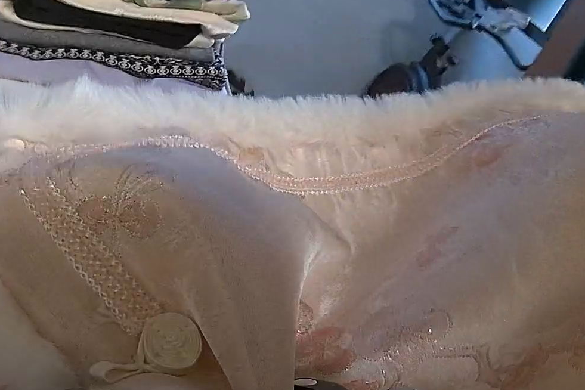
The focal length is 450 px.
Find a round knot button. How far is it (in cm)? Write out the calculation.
Pixel: (172, 342)
Opposite edges: (171, 312), (171, 374)
Size in the image = 374 - 312 = 62 px
True size ≈ 1.4 cm
Depth = focal length × true size / size in the image = 450 × 1.4 / 62 = 10.2 cm
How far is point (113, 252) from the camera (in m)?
0.10
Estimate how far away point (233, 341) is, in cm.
9.4
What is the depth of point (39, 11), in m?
0.56
